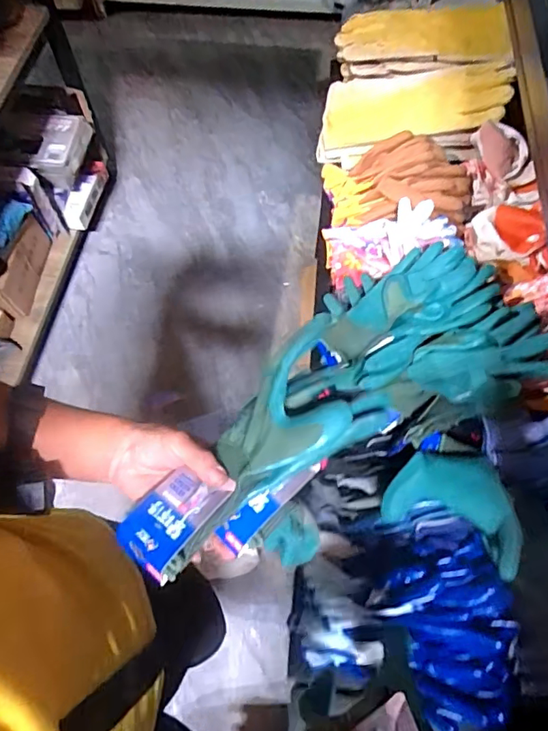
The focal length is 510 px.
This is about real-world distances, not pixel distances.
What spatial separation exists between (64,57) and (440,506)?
5.552 ft

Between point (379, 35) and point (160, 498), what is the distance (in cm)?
100.9

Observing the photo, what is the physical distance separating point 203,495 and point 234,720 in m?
1.046

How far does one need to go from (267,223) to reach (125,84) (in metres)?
0.894

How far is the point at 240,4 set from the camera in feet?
7.991

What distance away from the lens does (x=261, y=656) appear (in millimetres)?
1234

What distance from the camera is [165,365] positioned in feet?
5.286

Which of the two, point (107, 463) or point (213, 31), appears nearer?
point (107, 463)

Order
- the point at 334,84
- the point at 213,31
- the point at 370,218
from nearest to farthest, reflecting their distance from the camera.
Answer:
the point at 370,218 < the point at 334,84 < the point at 213,31

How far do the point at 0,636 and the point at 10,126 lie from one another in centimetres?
164.4

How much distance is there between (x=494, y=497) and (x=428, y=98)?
736 mm

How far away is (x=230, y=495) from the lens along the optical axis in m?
0.406

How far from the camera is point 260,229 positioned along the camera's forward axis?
192.9 cm

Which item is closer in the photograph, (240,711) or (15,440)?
(15,440)

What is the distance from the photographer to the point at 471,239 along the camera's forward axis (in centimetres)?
86.1

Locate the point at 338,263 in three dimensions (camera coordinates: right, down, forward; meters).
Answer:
(0.112, -0.177, 0.888)

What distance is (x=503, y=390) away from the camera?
655 mm

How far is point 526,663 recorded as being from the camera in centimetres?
56.8

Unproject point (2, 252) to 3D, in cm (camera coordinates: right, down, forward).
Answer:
(-75.1, -31.4, 141.6)

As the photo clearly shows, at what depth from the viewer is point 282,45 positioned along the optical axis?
2.326m

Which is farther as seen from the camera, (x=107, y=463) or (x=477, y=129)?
(x=477, y=129)

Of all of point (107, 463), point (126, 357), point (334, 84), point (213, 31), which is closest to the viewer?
point (107, 463)

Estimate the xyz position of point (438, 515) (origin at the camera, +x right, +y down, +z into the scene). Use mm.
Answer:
(200, 183, 621)
